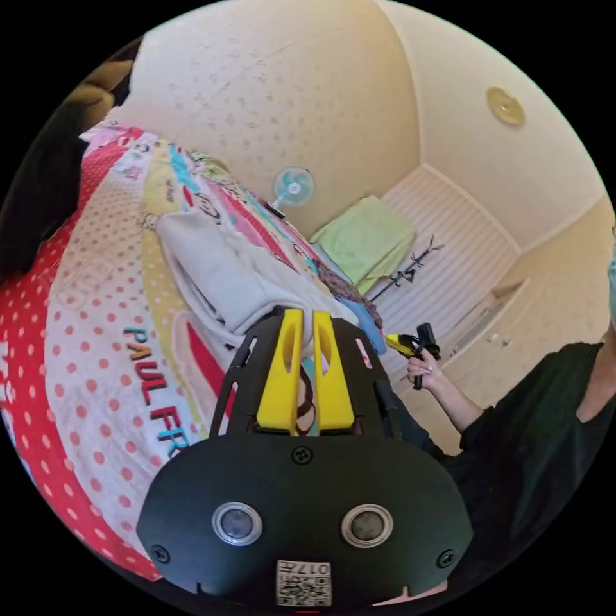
(1) Looking at this photo, is the spot at 398,194 farther from the camera than the spot at 387,171?
A. Yes
B. No
Solution: A.
(2) What depth does the camera see the spot at 373,237 at?
A. 4.5 feet
B. 7.8 feet
Solution: B.
(3) In this picture, how far from the camera is the spot at 453,289?
A. 4.4 feet
B. 7.5 feet
Solution: B.
(4) Is the camera more than 3.4 feet away from the spot at 442,190?
A. No
B. Yes
Solution: B.
